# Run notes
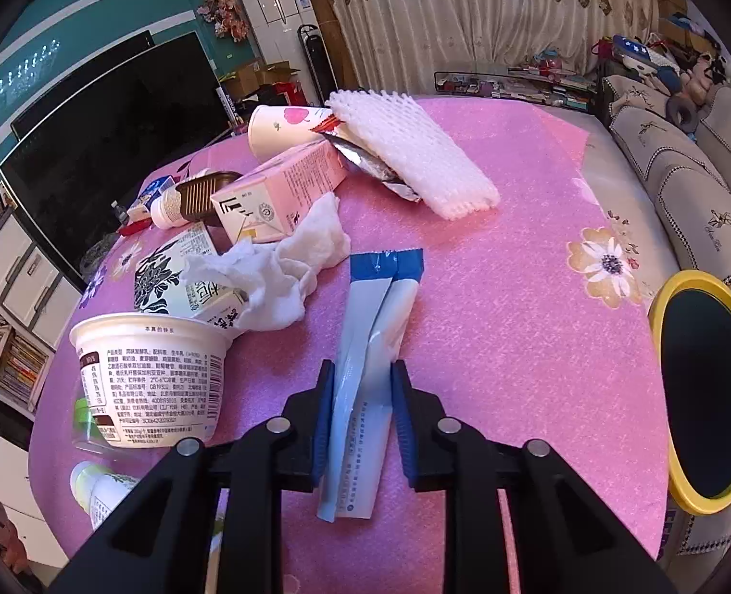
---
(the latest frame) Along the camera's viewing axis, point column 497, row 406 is 11.8cm out.
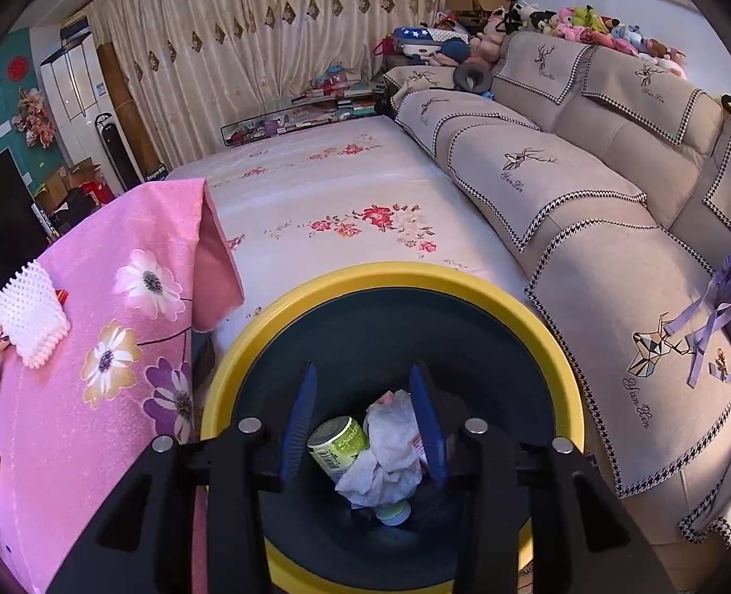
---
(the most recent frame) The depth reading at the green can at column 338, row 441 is 25.6cm.
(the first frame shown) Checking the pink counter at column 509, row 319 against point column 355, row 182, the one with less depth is the pink counter at column 509, row 319.
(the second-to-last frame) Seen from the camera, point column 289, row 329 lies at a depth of 16.7cm.
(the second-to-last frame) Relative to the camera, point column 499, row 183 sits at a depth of 20.3cm.
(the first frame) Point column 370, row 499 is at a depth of 9.9cm.
